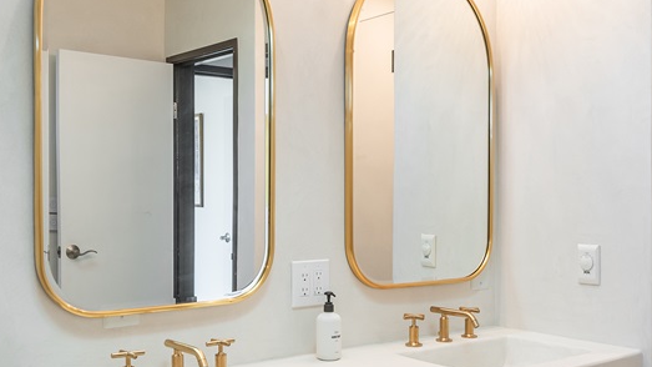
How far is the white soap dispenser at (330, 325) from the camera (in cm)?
203.9
